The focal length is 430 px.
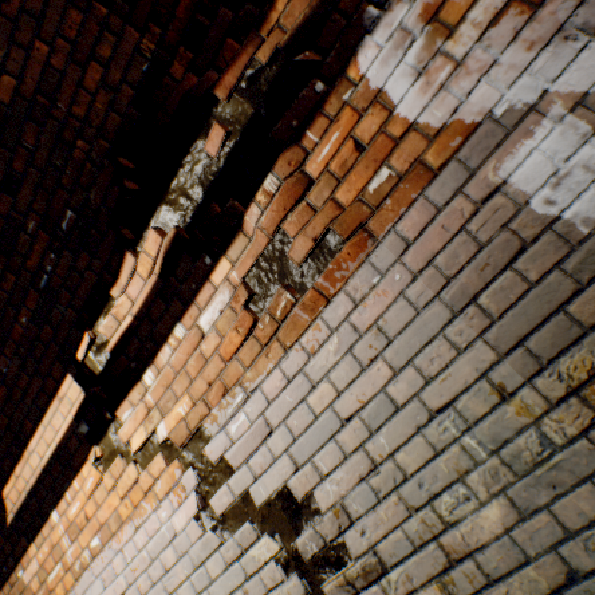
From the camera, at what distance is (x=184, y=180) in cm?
202

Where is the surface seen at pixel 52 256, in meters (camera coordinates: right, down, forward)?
(-1.44, -0.25, 2.48)

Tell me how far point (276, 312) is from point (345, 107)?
2.88 ft

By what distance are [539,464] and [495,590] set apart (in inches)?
17.7

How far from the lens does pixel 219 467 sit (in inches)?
85.1

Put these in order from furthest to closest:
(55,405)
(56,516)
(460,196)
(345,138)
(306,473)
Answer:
(56,516) > (55,405) > (306,473) > (345,138) > (460,196)

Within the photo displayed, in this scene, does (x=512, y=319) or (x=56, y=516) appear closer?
(x=512, y=319)

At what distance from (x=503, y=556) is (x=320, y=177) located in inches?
56.0

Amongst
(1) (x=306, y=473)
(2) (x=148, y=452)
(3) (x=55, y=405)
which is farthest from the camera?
(3) (x=55, y=405)

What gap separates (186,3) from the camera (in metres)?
1.76

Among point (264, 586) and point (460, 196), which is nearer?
point (460, 196)

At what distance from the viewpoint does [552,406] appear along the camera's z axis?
134 centimetres

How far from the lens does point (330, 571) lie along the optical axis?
1.85 metres

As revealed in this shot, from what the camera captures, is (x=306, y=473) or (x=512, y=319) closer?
(x=512, y=319)

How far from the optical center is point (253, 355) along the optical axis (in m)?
1.98

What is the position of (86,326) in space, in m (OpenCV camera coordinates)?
(-1.25, 0.16, 2.54)

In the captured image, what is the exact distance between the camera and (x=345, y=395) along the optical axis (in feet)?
5.69

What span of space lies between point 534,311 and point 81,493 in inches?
113

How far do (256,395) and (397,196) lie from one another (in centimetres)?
108

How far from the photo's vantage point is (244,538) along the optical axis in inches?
82.1

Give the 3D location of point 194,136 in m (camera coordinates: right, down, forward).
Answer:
(-0.48, -0.77, 1.94)

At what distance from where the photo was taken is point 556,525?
1.37 m

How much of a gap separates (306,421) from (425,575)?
0.65m
